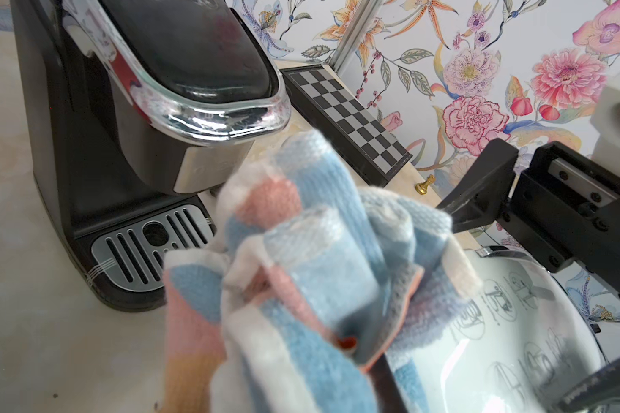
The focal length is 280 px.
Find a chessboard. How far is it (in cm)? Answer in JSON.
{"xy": [334, 113], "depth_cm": 60.5}
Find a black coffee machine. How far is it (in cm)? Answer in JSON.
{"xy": [154, 90], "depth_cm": 13.0}
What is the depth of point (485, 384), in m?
0.11
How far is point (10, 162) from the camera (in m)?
0.28
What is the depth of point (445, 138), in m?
0.75
